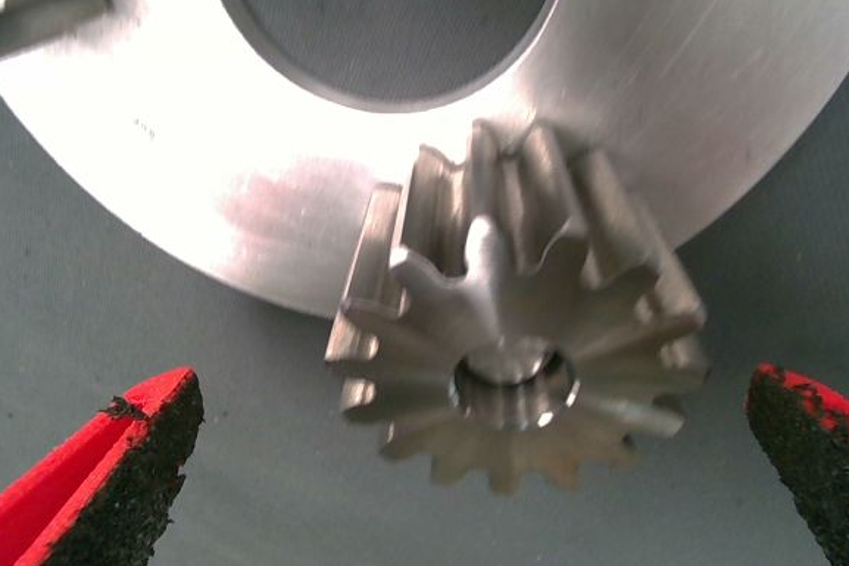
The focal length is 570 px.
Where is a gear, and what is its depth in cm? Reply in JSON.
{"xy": [518, 315], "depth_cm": 7.0}
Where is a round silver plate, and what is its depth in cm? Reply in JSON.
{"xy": [705, 21], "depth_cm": 7.7}
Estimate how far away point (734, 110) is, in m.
0.08
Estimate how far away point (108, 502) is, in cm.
6.8
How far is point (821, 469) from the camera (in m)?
0.08
